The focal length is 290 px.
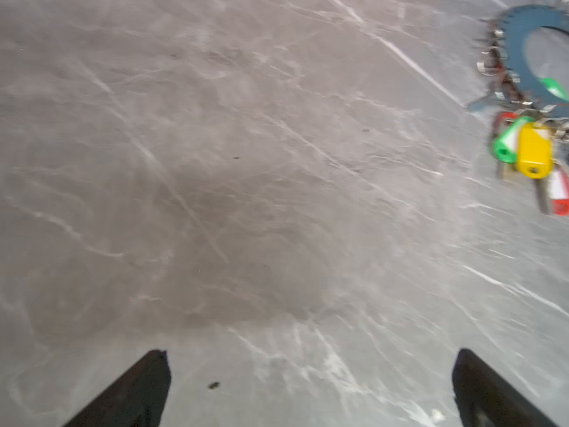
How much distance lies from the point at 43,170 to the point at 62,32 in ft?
0.357

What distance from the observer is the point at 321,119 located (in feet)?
0.747

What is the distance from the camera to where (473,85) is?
0.242m

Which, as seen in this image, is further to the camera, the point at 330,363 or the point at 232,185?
the point at 232,185

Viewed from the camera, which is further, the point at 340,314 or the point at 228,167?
the point at 228,167

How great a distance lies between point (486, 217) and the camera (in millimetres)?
212

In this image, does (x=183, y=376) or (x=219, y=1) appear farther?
(x=219, y=1)

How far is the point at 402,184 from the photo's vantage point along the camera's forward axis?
21.7cm

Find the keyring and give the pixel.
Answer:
[514, 47]

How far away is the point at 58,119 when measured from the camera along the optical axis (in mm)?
220

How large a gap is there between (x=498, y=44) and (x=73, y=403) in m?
0.408

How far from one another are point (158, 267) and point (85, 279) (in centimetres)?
4.2

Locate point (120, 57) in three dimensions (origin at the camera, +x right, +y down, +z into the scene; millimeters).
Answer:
(-125, -113, 235)

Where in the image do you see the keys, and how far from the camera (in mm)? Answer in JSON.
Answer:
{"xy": [532, 154], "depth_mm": 213}

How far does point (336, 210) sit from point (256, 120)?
8.9cm

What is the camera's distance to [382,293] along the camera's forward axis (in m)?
0.197

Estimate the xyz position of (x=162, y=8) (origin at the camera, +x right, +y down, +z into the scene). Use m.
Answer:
(-0.100, -0.160, 0.248)

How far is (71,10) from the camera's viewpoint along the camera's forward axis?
244 mm

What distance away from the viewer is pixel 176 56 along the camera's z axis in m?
0.237
